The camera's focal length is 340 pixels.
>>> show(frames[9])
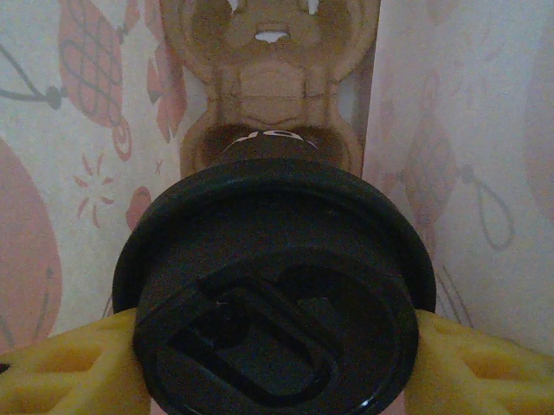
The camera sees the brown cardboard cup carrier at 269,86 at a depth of 0.19m.
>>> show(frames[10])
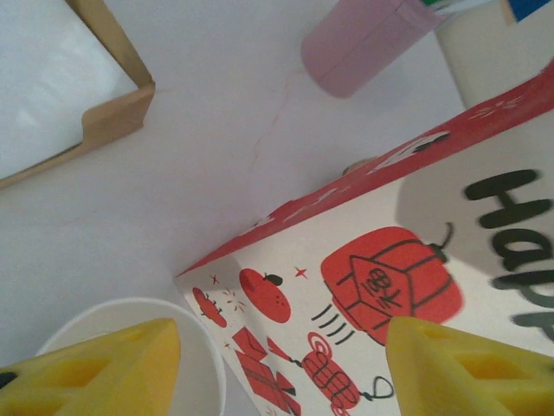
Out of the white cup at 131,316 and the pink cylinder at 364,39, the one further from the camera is the pink cylinder.
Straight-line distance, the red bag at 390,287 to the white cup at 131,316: 0.12m.
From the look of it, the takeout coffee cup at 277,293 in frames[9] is 0.07m from the camera.
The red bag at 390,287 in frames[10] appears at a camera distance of 0.13m.
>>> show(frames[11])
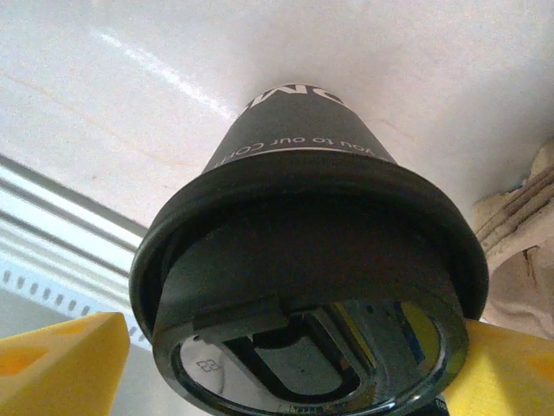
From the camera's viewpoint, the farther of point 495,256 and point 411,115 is point 411,115.
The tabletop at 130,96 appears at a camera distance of 0.18m.
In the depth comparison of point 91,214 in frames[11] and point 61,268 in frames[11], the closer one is point 91,214 in frames[11].
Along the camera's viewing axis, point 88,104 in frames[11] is 0.18m out.
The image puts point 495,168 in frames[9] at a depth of 0.09m.
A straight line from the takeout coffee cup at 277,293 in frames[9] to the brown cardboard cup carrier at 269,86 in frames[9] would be 0.15m long.
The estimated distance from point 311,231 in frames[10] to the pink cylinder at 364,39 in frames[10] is 0.33m.
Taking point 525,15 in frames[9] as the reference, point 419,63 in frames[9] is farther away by 0.05m.
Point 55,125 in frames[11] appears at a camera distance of 0.19m.
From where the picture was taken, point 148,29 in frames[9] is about 0.15m away.
